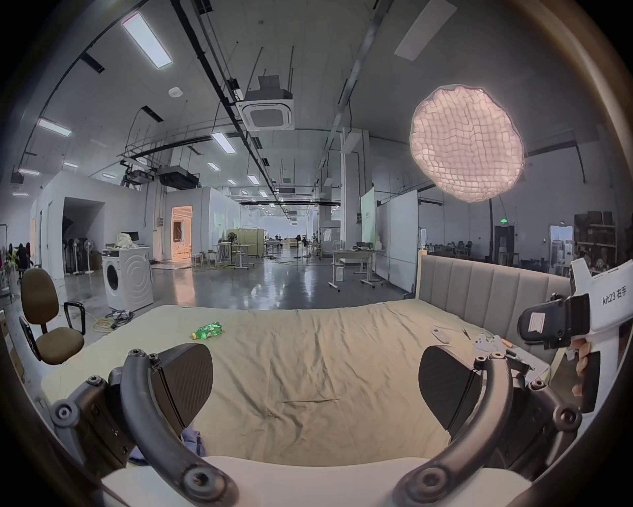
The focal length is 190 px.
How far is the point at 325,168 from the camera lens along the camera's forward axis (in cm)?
752.2

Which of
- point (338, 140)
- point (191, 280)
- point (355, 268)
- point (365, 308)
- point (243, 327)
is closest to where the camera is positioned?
point (243, 327)

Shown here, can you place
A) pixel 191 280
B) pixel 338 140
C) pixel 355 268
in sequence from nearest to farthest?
pixel 191 280 → pixel 355 268 → pixel 338 140

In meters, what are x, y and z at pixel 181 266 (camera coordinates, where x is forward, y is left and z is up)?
(5.181, 4.502, -0.413)

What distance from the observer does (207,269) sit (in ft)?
17.087

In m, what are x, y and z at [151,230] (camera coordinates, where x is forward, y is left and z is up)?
(5.315, 6.300, 0.922)

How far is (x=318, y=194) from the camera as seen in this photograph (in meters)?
7.924

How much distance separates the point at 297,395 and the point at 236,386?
198mm

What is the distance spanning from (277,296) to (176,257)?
5.775 m

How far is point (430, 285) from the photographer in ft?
3.916

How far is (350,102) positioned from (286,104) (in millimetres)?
3203

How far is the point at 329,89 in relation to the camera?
12.990 feet

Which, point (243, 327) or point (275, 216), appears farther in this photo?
point (275, 216)

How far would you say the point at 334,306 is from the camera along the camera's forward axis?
2.666m

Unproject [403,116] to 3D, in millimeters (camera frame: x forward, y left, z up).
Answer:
(4659, -2824, 4517)

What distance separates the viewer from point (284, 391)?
1.564 ft

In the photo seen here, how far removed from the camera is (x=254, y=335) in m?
0.823

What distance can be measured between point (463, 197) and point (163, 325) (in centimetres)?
216.8

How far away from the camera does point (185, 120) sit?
4.103 metres

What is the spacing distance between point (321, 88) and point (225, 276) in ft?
19.060

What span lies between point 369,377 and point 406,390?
0.142 metres

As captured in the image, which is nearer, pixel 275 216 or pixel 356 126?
pixel 356 126
